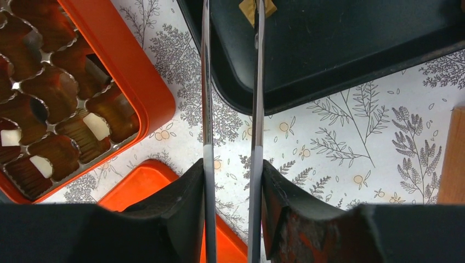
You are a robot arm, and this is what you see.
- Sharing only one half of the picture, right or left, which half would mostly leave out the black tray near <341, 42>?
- left
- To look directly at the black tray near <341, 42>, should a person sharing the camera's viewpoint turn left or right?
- right
